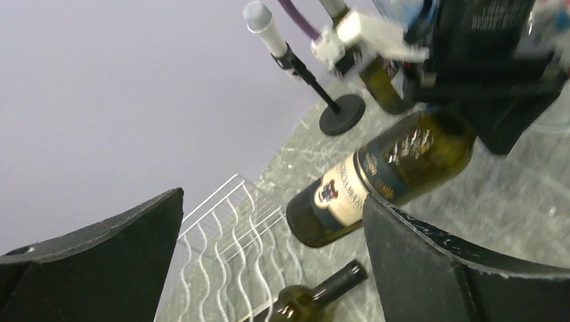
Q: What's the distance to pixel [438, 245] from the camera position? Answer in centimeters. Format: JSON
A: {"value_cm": 8.7}
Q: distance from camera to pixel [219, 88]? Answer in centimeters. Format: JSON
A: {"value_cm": 70.2}
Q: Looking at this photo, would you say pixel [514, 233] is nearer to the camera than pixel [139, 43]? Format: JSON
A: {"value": true}
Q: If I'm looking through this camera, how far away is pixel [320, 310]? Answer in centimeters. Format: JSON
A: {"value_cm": 41.0}
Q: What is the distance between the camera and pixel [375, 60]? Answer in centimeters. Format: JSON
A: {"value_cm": 50.2}
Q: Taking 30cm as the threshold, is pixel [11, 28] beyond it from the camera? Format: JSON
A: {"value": true}
